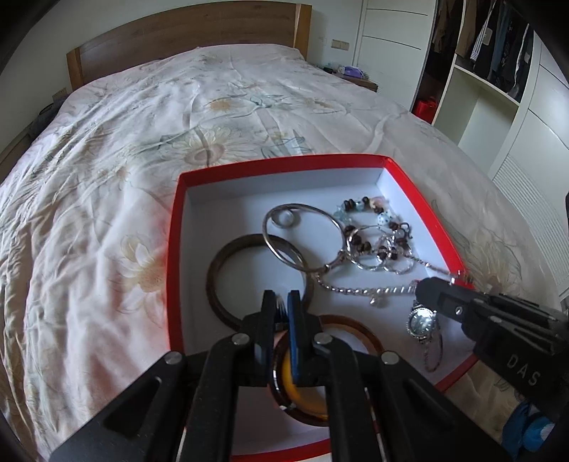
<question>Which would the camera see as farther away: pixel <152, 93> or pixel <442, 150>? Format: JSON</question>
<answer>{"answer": "pixel <152, 93>"}</answer>
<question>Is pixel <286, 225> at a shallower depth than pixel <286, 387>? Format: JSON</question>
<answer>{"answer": false}</answer>
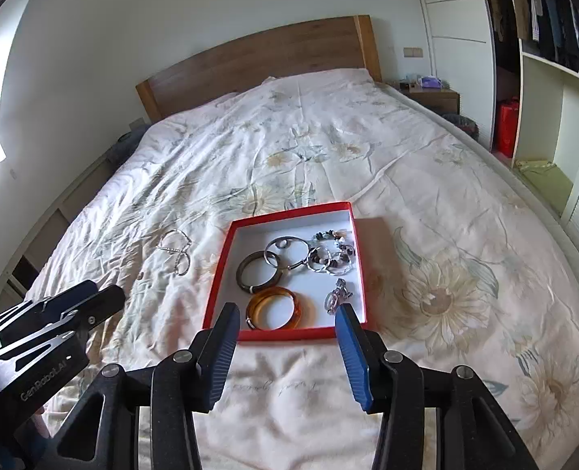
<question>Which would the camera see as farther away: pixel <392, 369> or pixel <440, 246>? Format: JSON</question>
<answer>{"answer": "pixel <440, 246>"}</answer>
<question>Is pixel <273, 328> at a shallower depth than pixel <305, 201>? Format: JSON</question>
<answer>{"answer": true}</answer>
